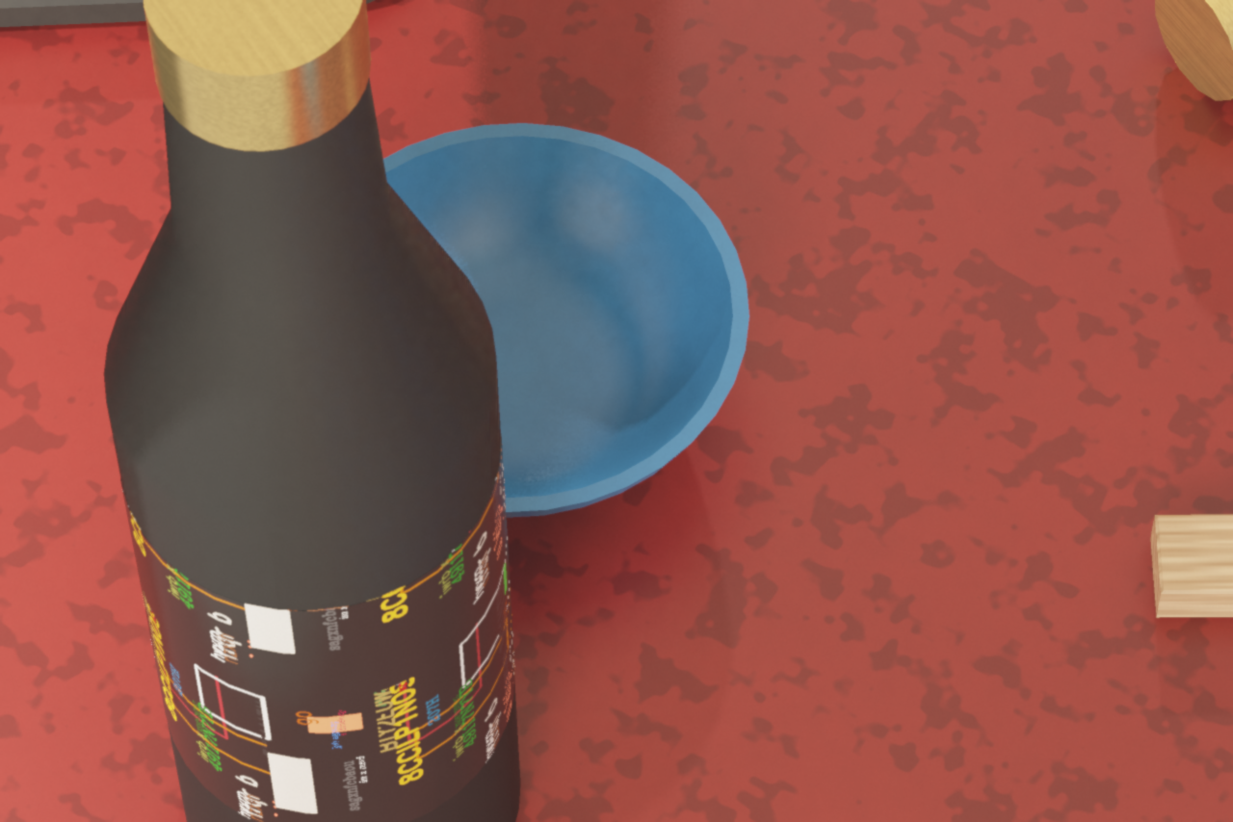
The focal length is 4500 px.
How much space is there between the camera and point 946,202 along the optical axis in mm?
872

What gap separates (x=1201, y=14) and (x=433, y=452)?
255mm

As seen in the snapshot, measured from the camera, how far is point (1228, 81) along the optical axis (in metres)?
0.873

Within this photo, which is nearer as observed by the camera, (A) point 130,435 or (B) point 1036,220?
(A) point 130,435

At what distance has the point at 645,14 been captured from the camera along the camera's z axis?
0.898 metres

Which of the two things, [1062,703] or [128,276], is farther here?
[128,276]

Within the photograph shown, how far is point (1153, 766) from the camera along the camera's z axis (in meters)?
0.805

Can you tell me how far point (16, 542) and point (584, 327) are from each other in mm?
114

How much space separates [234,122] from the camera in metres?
0.610

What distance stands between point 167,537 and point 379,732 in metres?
0.059

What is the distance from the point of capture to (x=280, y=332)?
0.649m

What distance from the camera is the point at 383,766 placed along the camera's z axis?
0.736m

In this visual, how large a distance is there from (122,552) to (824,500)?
130 mm

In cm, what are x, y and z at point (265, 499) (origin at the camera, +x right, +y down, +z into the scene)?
(-5.2, 1.3, 66.8)

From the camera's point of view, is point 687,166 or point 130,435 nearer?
point 130,435

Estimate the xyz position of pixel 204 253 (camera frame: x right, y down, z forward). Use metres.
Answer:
(-0.059, -0.022, 0.641)

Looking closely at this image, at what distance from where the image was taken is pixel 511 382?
846 mm
